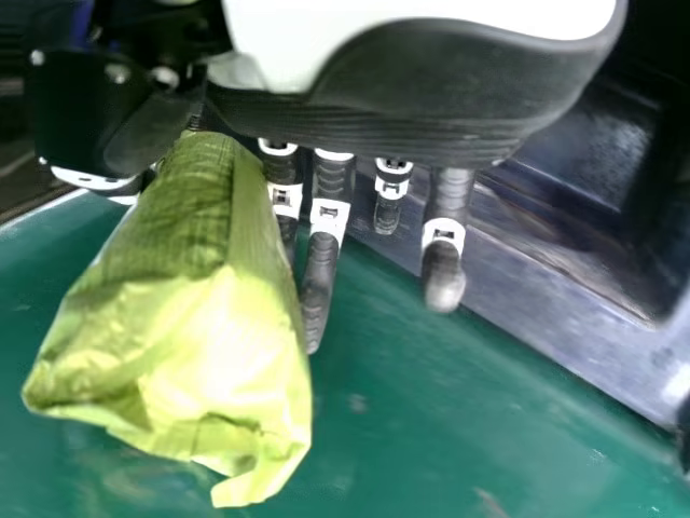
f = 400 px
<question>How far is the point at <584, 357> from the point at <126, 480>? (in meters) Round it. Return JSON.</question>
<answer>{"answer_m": 0.19}</answer>
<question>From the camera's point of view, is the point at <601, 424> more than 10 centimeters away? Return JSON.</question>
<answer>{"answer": true}</answer>
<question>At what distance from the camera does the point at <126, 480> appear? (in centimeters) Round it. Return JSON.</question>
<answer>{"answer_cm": 7}</answer>
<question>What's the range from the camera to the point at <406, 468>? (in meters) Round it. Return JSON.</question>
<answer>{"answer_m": 0.11}</answer>
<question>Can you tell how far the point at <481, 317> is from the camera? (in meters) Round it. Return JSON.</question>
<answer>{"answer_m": 0.20}</answer>
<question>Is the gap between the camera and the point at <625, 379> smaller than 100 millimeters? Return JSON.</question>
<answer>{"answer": false}</answer>
